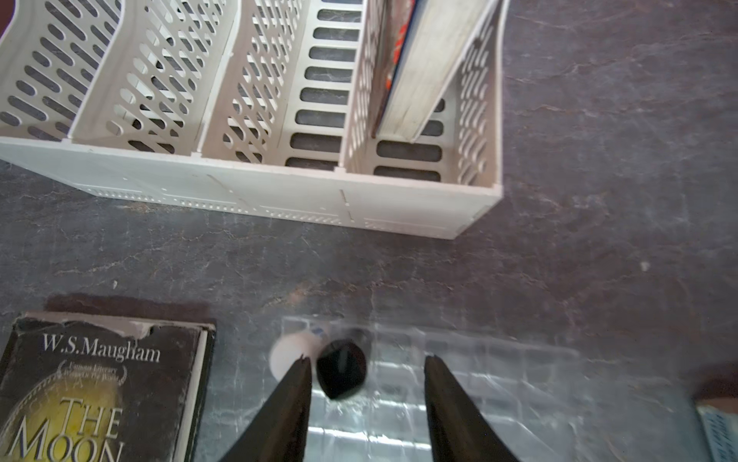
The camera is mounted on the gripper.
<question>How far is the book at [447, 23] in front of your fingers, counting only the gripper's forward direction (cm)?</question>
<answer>10.0</answer>
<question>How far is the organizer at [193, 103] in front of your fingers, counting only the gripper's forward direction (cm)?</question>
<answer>19.2</answer>
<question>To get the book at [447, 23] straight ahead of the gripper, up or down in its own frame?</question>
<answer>up</answer>
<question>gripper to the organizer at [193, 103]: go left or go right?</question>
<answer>left</answer>
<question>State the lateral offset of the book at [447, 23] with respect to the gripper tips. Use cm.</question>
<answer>right: 4.1</answer>
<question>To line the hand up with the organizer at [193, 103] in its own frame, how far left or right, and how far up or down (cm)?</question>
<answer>left: 15.7 / up: 7.6</answer>
